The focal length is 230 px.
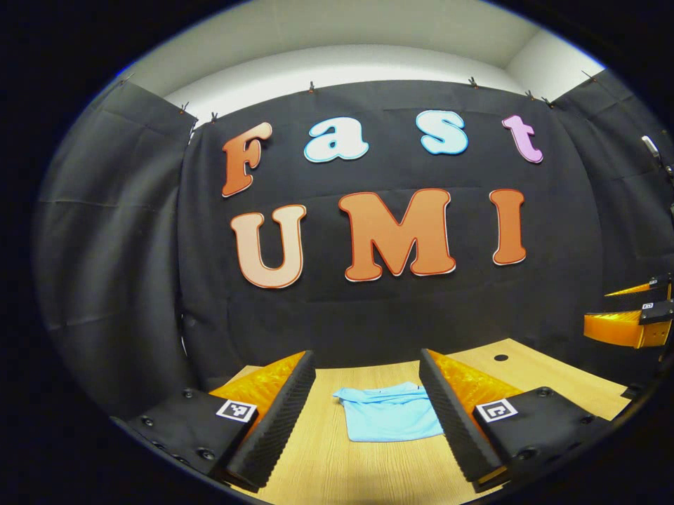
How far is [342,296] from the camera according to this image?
2.420 feet

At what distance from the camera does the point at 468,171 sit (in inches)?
25.52

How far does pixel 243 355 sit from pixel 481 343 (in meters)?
0.982

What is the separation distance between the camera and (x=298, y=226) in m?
0.747

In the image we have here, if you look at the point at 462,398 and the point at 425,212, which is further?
the point at 425,212

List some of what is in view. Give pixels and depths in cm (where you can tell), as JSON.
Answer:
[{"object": "wooden table", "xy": [366, 470]}, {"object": "light blue shirt", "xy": [386, 417], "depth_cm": 40.6}]

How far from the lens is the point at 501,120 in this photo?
23.68 inches

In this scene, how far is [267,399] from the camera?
0.080 meters

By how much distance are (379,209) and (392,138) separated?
1.018ft

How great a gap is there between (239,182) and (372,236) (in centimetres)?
57.9

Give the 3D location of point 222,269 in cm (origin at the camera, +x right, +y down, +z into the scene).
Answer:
(-46.0, 7.4, 81.2)

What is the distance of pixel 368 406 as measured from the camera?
463mm

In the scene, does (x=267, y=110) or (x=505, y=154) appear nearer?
(x=505, y=154)

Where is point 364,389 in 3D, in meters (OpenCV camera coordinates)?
(0.072, 0.485, 0.575)

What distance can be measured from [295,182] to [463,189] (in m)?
0.584

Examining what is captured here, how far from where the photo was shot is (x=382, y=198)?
0.702m

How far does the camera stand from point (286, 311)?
76.9cm
